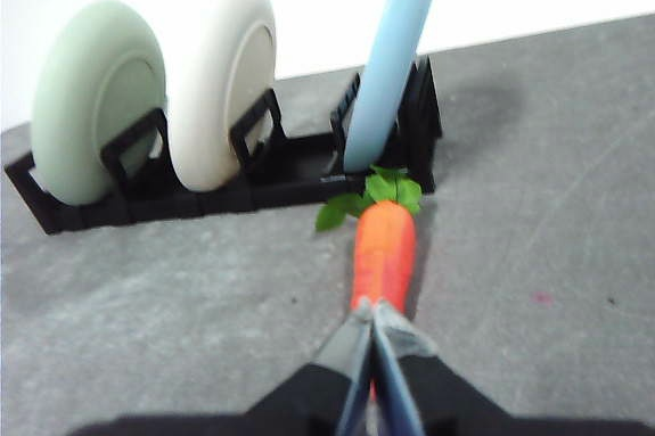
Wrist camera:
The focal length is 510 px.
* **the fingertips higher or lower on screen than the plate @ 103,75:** lower
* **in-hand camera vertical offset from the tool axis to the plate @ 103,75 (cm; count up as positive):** +2.7
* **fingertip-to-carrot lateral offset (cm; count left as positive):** -0.8
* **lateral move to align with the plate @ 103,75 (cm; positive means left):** +22.4
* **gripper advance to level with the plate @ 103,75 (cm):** 32.8
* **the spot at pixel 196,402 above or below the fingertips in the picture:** below
